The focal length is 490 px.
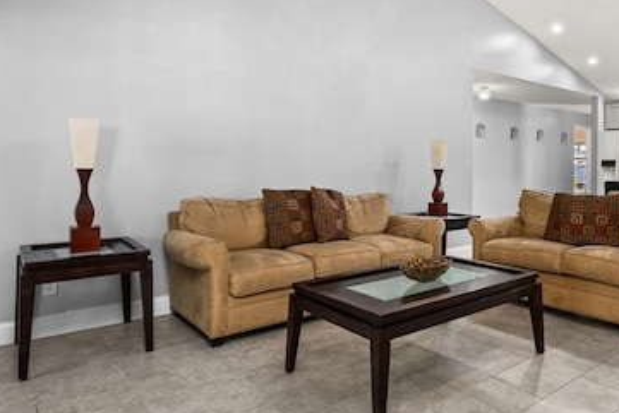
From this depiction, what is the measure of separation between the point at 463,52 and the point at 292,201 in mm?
2816

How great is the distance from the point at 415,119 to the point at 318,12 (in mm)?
1446

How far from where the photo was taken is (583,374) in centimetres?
242

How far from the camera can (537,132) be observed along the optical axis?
852 cm

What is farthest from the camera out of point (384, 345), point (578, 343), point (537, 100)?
point (537, 100)

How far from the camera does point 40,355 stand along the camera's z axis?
3200 millimetres

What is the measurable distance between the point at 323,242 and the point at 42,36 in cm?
228

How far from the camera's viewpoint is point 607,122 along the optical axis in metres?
7.51

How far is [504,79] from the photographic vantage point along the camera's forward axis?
230 inches

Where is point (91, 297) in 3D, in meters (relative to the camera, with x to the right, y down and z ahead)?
(-1.40, 0.59, 3.66)

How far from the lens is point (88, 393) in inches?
104

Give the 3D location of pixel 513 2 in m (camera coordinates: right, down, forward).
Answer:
(2.32, -2.32, 5.14)

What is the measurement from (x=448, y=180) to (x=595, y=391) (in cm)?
319

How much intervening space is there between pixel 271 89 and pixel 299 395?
253cm

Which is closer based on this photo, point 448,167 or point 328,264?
point 328,264

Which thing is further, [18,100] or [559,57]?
[559,57]

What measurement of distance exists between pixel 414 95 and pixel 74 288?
131 inches

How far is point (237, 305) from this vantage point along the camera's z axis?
3.15m

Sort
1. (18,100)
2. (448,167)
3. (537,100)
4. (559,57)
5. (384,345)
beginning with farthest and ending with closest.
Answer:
(537,100), (559,57), (448,167), (18,100), (384,345)

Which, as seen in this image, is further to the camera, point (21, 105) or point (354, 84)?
point (354, 84)

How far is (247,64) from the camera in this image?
4026 mm

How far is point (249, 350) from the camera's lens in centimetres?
305

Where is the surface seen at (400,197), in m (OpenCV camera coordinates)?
(0.94, -0.09, 4.90)
